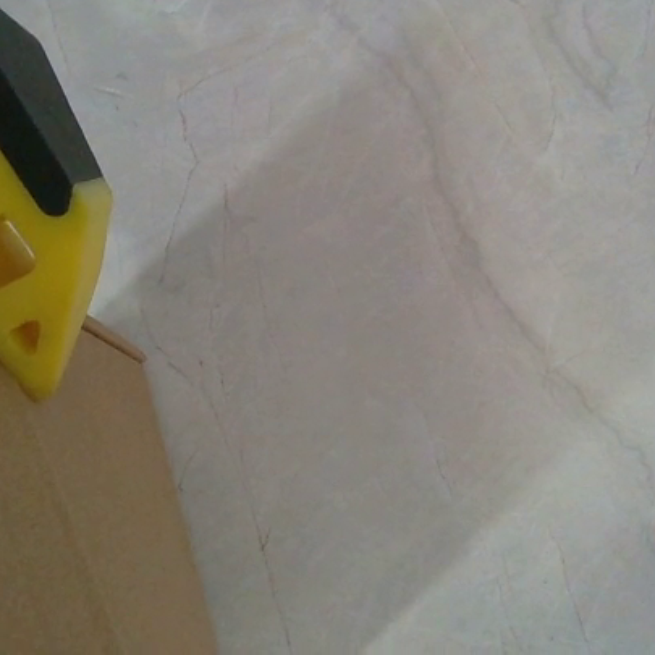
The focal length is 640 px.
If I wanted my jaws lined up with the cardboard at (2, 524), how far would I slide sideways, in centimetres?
4.8 centimetres left.

